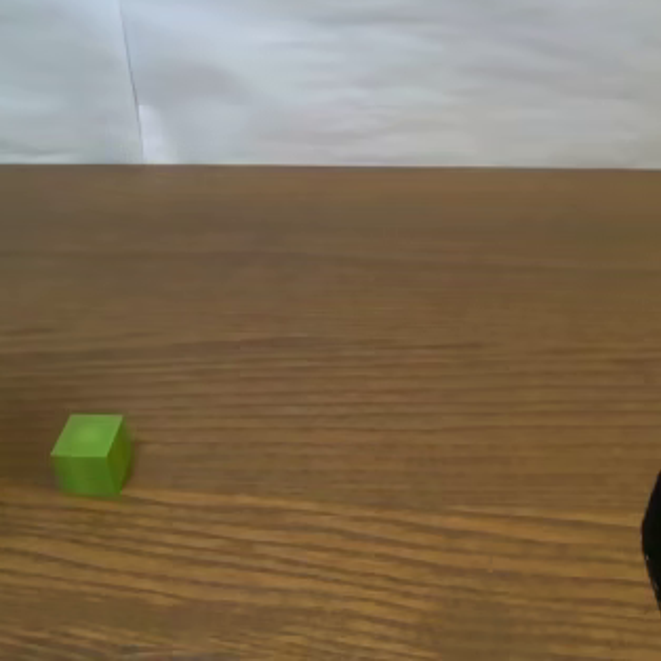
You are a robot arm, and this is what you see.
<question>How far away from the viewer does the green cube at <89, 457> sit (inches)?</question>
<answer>12.1 inches from the camera.</answer>
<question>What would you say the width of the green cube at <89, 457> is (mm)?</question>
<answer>I'd put it at 34 millimetres.</answer>
